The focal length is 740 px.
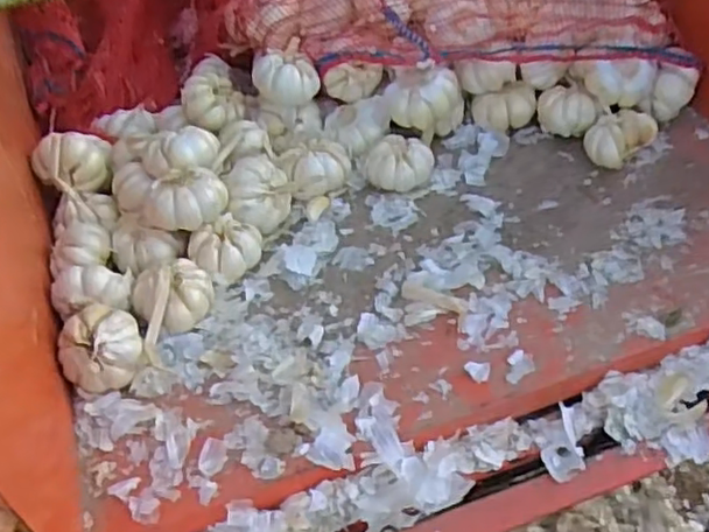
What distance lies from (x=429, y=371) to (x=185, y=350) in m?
0.182

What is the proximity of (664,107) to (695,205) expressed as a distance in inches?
4.38

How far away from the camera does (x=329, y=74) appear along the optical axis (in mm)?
683

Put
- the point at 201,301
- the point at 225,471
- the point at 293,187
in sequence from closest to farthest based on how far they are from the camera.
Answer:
the point at 225,471
the point at 201,301
the point at 293,187

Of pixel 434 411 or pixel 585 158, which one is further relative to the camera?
pixel 585 158

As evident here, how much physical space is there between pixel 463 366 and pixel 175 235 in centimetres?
25.7

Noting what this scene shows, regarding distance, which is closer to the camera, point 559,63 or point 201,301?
point 201,301

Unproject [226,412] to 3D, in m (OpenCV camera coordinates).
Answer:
(-0.088, 0.101, 0.514)

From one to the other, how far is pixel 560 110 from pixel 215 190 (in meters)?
0.324

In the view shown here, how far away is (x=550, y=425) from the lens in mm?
509

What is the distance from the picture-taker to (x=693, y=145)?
0.676 m

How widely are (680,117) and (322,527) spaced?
1.658ft

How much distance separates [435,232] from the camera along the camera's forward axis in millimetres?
628

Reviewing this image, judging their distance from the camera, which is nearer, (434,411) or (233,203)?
(434,411)

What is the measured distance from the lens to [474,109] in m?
0.719

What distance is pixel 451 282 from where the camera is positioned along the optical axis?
0.578 metres

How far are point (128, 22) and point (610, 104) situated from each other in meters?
0.488

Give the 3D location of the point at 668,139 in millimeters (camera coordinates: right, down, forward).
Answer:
(288, -116, 682)

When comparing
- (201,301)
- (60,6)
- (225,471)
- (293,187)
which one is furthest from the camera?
(60,6)

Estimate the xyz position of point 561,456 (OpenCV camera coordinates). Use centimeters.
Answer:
(13.8, 12.8, 49.7)

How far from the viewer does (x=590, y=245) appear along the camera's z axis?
1.953ft

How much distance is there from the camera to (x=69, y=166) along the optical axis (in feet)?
2.073

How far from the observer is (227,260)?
23.32 inches
